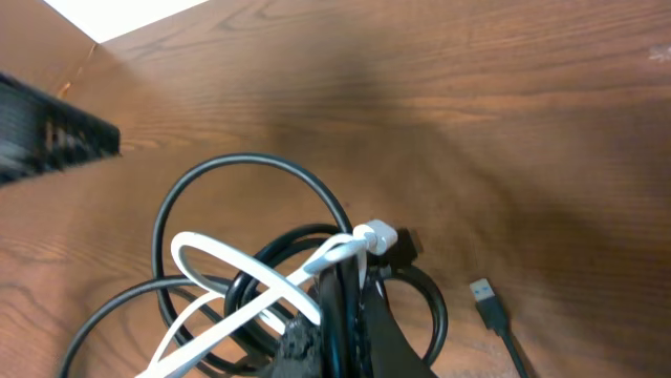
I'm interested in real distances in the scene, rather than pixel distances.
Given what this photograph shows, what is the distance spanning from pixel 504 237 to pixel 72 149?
10.08 inches

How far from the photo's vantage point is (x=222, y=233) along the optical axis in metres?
0.357

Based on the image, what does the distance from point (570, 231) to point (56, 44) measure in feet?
3.529

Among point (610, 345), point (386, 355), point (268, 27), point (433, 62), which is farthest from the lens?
point (268, 27)

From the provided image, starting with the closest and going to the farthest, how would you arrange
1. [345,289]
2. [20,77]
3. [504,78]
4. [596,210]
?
[345,289]
[596,210]
[504,78]
[20,77]

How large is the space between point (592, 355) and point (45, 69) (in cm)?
108.4

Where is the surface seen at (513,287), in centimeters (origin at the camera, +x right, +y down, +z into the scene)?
(11.5, 6.4, 21.6)

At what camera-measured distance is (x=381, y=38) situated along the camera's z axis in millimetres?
382

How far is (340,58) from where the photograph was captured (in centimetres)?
39.9

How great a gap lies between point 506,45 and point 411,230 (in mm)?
189

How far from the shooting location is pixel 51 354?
15.59 inches

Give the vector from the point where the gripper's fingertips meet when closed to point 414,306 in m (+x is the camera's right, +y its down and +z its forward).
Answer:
(0.058, 0.048, 0.143)

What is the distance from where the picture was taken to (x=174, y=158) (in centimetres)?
46.5

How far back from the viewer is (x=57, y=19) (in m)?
0.809

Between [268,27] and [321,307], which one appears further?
[268,27]

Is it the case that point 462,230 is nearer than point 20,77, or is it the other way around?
point 462,230

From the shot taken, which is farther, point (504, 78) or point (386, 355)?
point (504, 78)

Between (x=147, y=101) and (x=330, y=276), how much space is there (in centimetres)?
61.5

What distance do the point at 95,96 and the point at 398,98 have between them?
2.264ft

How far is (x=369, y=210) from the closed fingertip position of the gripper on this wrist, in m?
0.197

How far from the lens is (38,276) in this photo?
0.488 metres

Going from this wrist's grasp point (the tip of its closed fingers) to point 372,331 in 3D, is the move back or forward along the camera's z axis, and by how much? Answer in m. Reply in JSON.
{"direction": "back", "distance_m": 0.025}

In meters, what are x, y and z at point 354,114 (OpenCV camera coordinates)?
(0.023, -0.074, 0.347)

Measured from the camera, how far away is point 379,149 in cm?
31.3

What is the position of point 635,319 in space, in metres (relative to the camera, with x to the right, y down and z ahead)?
(0.165, 0.072, 0.183)

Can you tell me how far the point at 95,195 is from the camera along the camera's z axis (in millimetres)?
520

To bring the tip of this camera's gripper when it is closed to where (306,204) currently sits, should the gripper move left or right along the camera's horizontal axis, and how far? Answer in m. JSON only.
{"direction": "left", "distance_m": 0.024}
